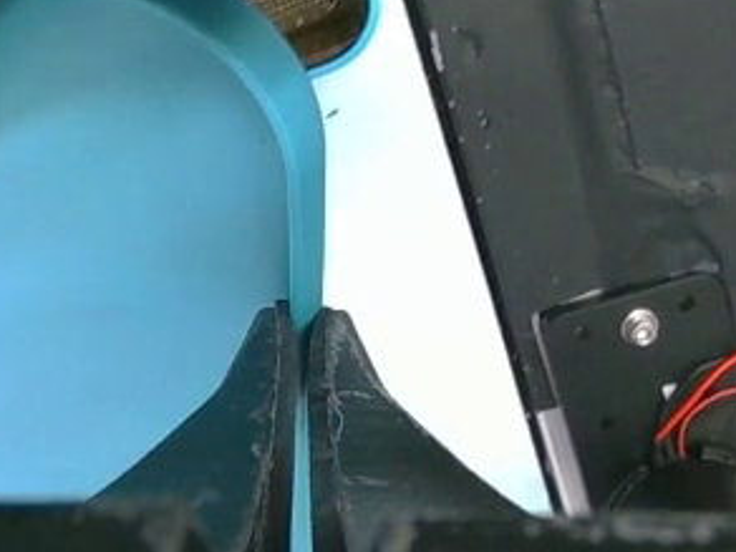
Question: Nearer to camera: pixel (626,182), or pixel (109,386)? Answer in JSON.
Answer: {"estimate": "pixel (109,386)"}

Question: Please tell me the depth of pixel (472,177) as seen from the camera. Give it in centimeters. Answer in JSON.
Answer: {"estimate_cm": 36.7}

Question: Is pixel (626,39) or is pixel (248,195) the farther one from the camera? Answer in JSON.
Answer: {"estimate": "pixel (626,39)"}

